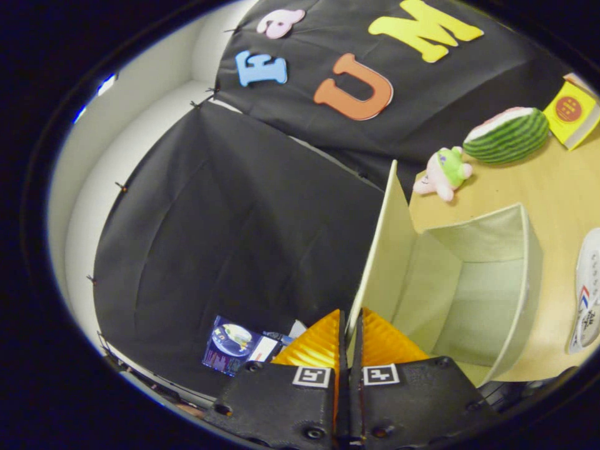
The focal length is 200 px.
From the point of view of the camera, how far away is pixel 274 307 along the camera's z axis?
928 mm

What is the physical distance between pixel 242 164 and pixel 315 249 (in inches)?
23.76

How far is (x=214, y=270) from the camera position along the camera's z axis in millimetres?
881

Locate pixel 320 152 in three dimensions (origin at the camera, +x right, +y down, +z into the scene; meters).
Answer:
(0.090, -0.430, 0.984)

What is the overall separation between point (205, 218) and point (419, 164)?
103.7 cm

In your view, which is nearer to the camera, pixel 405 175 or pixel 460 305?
pixel 460 305

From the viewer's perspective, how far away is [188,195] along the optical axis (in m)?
0.877

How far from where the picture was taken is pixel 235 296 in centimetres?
89.1

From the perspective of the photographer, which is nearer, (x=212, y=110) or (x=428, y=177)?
(x=428, y=177)

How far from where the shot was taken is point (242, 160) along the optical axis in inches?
36.67

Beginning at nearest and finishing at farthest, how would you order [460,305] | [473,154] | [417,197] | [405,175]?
[460,305] → [473,154] → [417,197] → [405,175]

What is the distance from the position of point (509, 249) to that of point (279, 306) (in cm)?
96.9

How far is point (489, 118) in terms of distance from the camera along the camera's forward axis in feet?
1.172

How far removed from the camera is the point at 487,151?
32.0cm

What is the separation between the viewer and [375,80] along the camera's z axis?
0.501 metres

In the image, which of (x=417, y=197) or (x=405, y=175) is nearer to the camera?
(x=417, y=197)

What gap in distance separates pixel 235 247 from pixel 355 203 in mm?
647

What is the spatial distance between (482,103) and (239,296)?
4.514ft

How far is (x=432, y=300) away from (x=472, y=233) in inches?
6.58

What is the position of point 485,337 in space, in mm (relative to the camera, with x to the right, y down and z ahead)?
(334, 256, 192)

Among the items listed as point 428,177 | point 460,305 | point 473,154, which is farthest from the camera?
point 428,177

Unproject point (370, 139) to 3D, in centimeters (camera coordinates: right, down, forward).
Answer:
(29.3, -44.2, 77.5)

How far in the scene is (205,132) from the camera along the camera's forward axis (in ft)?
2.974
